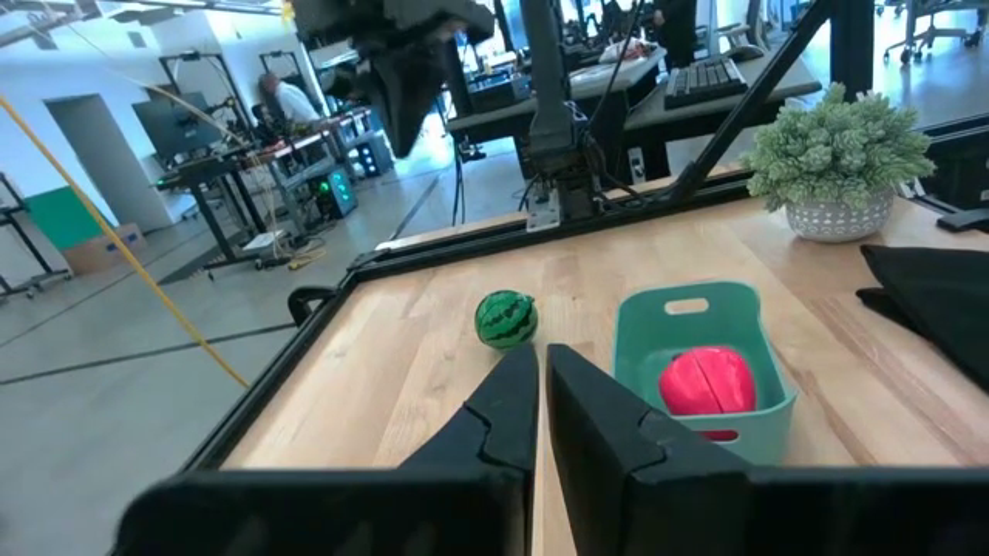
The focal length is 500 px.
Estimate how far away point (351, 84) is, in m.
0.42
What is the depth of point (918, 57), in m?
4.02
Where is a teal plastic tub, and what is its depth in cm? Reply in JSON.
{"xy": [660, 331], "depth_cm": 42.2}
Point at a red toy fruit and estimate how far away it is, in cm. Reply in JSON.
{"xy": [705, 379], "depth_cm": 31.2}
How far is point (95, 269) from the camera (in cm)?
529.3
